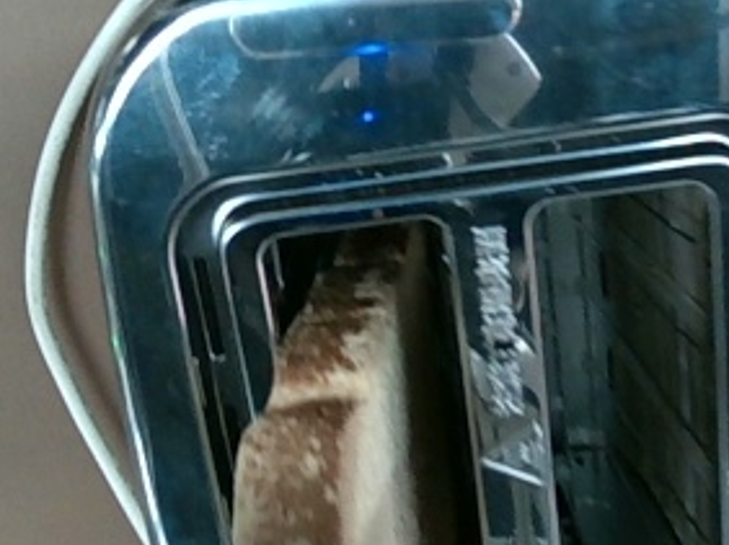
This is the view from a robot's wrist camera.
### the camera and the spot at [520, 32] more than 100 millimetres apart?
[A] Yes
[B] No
[A]

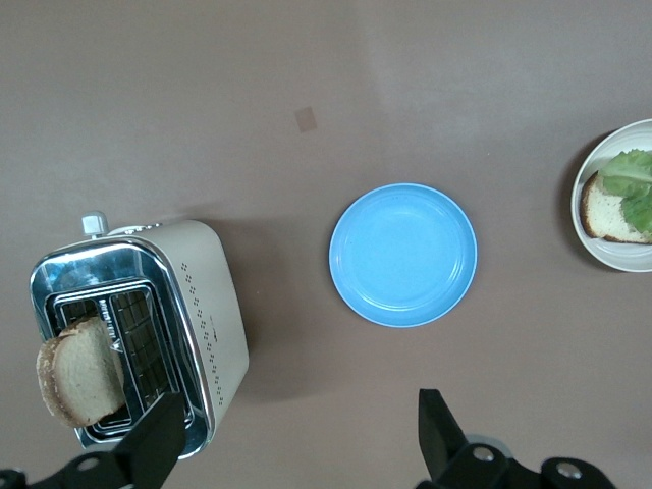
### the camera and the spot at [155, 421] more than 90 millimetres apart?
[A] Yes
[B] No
[A]

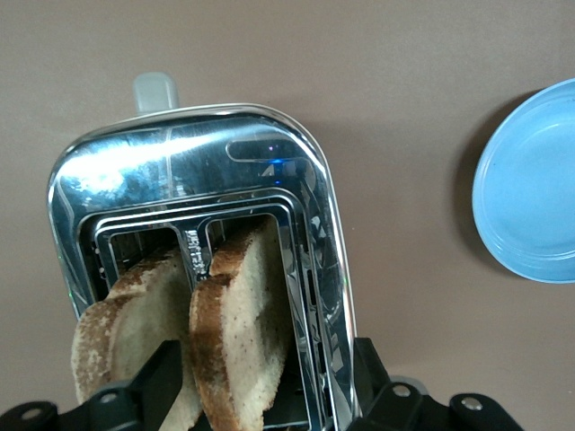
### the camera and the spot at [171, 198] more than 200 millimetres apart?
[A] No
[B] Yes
[A]

